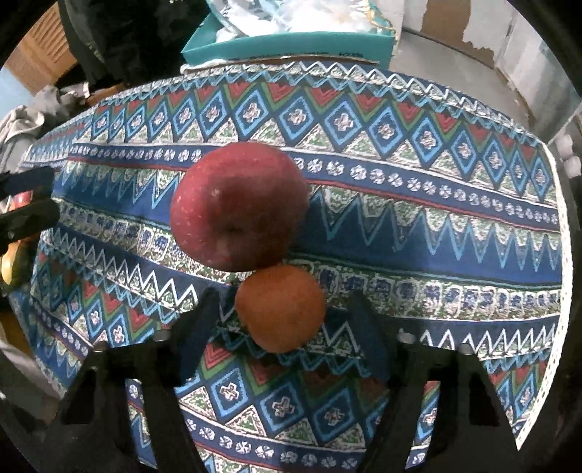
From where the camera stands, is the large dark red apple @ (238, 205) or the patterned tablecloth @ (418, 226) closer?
The large dark red apple.
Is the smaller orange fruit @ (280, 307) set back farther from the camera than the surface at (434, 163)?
No.
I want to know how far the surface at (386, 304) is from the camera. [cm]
12.6 cm.
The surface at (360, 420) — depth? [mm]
103 mm.
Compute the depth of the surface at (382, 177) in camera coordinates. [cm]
14.5 cm.
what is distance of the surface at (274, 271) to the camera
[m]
0.111 m.
